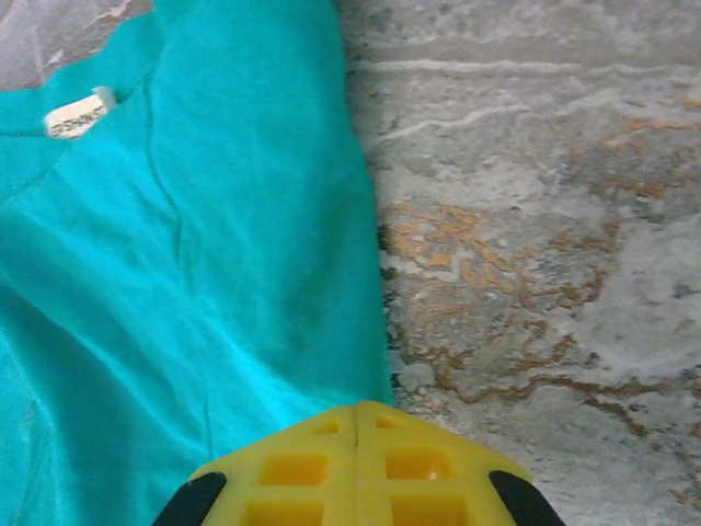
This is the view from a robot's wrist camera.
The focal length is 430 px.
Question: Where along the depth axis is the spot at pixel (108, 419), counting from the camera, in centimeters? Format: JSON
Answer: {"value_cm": 13.6}

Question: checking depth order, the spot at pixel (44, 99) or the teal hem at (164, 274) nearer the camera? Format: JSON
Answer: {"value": "teal hem at (164, 274)"}

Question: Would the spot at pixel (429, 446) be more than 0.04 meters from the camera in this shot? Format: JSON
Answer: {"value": true}

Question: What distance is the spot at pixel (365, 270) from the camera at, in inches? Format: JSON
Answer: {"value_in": 3.8}

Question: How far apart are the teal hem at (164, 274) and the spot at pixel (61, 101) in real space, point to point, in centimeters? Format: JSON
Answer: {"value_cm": 8.8}

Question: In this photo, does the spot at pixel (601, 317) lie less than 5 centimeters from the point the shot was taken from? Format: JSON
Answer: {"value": false}

